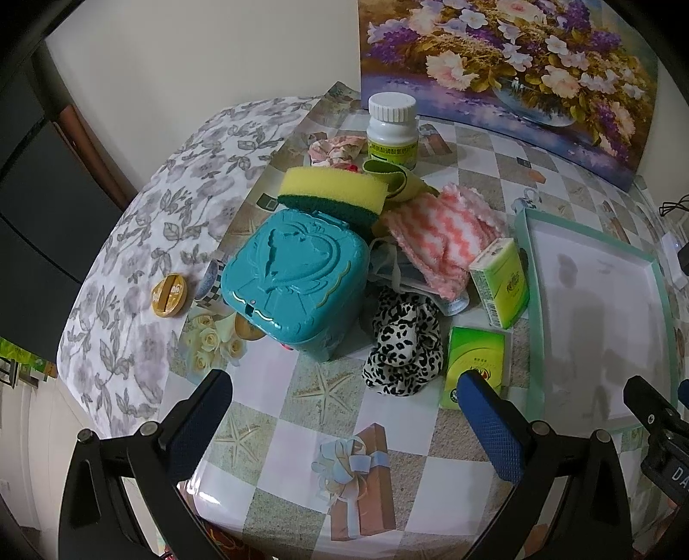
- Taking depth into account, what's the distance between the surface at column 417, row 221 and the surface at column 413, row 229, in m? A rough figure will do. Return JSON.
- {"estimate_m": 0.01}
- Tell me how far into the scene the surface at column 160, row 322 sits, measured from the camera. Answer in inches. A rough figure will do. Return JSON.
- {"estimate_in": 10}
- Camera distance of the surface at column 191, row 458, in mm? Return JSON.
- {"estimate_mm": 64}
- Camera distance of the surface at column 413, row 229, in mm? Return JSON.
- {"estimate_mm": 208}
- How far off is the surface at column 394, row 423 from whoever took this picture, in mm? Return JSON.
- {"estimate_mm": 183}
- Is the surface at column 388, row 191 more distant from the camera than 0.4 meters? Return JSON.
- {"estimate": false}
